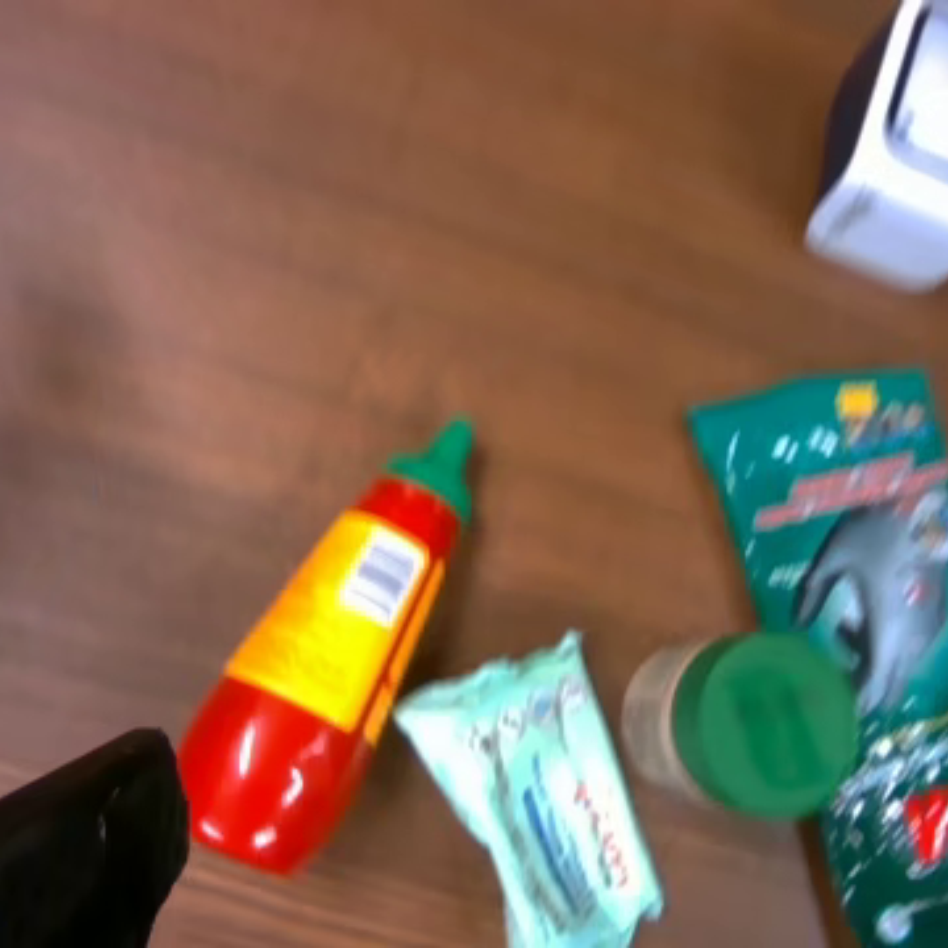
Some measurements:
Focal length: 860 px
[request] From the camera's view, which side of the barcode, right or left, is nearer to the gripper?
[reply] right
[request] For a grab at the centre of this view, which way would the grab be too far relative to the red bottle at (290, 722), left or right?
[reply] right
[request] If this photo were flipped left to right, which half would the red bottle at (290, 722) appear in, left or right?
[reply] right
